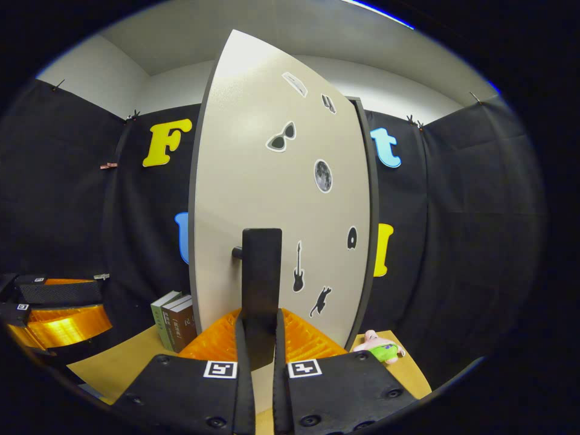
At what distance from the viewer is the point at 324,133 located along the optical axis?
271mm

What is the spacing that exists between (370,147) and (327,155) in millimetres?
202

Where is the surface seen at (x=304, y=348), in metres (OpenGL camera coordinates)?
(0.012, -0.081, -0.084)

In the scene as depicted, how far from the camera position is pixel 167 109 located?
86.6 centimetres

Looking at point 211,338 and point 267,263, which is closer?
point 211,338

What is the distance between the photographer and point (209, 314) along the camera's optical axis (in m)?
0.12

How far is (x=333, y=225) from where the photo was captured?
27.3cm

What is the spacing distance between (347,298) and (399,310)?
0.98 meters

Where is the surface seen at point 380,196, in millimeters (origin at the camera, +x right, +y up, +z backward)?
(479, 124, -940)

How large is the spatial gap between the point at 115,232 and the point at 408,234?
1.68 m

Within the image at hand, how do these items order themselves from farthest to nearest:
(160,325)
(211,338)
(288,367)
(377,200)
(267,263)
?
1. (160,325)
2. (377,200)
3. (267,263)
4. (211,338)
5. (288,367)

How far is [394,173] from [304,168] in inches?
37.31

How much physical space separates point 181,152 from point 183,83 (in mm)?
826

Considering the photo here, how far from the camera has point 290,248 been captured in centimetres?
20.2

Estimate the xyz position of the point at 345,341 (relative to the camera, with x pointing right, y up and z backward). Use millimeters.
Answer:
(152, -340, -373)

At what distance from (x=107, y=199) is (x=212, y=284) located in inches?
47.05

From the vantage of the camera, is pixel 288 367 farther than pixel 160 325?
No

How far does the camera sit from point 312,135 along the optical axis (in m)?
0.25

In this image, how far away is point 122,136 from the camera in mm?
816

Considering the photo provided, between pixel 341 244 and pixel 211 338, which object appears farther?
pixel 341 244

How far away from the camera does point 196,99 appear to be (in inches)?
37.69

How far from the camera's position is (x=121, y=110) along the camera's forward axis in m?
0.86

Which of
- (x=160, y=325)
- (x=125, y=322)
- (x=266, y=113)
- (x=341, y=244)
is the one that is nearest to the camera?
(x=266, y=113)
